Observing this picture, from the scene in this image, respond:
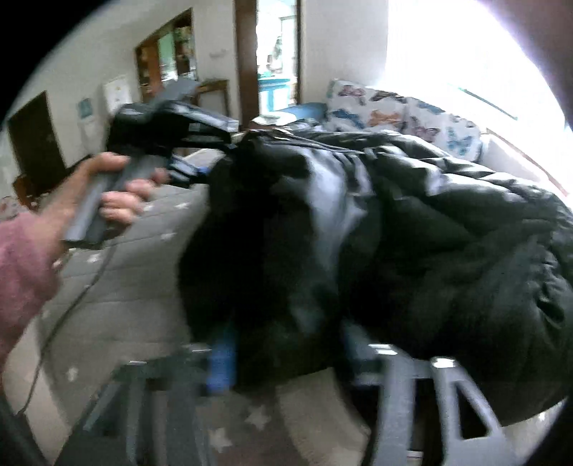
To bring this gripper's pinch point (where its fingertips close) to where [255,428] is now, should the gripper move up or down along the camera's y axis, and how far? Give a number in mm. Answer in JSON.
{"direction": "down", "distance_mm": 106}

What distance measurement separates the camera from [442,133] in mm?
1145

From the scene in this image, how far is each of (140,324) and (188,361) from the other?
0.18 m

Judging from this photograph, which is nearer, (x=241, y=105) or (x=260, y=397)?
(x=260, y=397)

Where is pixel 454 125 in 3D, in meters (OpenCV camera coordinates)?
(1.214, -0.874, 1.057)

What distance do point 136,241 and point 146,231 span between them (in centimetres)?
2.3

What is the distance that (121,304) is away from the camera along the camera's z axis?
0.20 m

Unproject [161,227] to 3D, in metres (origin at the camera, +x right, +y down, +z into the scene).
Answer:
(-0.189, -0.029, 0.292)

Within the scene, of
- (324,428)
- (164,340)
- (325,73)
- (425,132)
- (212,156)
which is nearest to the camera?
(324,428)

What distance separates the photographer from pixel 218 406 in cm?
13.9

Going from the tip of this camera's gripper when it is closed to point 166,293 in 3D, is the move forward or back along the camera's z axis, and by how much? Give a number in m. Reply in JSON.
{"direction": "forward", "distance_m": 0.087}

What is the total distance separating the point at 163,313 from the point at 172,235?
0.395 ft

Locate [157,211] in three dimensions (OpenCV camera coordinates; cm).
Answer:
(-21.7, -5.9, 32.2)

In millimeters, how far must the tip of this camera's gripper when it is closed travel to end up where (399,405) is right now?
91

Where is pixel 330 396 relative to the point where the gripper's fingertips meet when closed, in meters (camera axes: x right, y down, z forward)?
(0.034, 0.085, 0.017)

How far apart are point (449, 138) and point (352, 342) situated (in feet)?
5.74

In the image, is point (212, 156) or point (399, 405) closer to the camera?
point (399, 405)

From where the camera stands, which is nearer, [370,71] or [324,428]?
[324,428]

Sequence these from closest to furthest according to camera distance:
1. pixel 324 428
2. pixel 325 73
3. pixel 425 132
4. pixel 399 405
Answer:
pixel 399 405 → pixel 324 428 → pixel 425 132 → pixel 325 73

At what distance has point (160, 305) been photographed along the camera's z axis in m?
0.20

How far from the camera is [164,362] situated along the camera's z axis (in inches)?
2.51

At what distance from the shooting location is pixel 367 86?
1.38 m

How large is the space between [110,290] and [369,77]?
2.19 m

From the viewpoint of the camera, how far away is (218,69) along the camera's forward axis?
7.531 feet

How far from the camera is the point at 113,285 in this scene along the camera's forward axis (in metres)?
0.22

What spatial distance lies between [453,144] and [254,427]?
1805 millimetres

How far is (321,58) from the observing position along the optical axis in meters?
1.52
